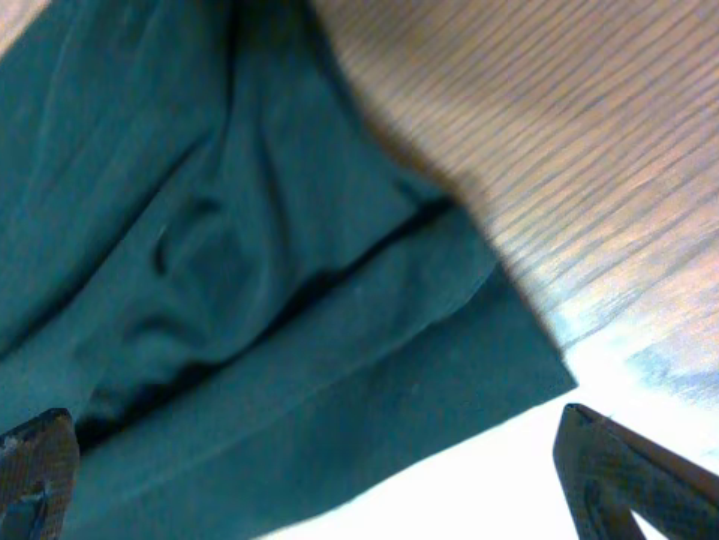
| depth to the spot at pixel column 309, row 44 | 19.1 centimeters |
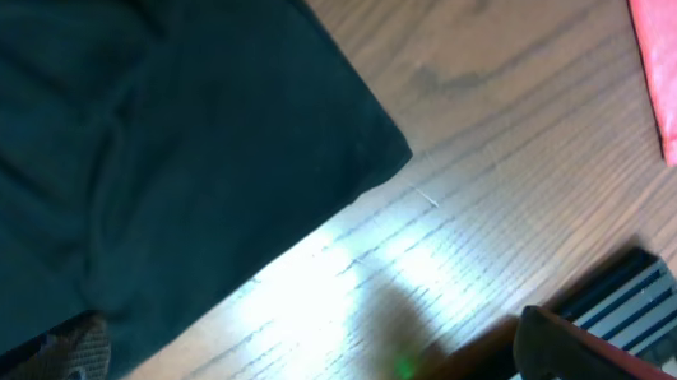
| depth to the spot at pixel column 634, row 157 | 29.2 centimeters |
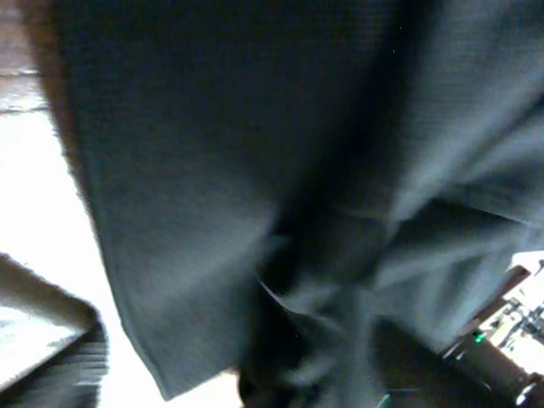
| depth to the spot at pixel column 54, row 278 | 7.5 centimeters |
